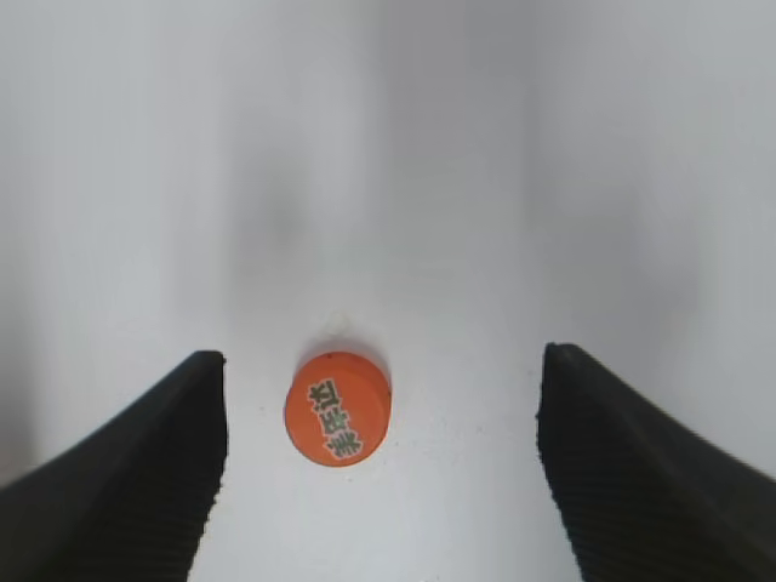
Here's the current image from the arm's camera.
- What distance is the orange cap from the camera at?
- 15.2 centimetres.
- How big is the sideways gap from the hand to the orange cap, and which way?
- 1.2 centimetres left.
